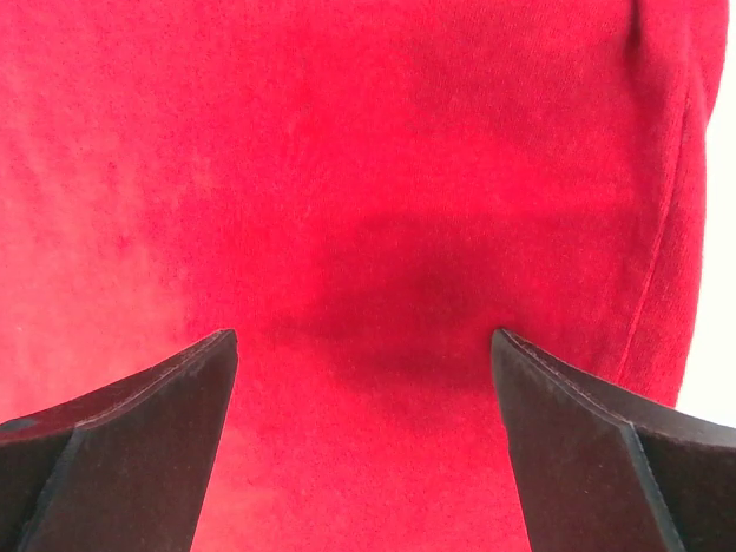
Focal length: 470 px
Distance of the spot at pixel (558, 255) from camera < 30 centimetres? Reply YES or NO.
YES
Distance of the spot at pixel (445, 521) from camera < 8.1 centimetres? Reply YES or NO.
NO
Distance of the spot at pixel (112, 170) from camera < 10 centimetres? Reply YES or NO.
NO
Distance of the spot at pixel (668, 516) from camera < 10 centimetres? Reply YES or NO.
YES
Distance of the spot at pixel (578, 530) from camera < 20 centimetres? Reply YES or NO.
YES
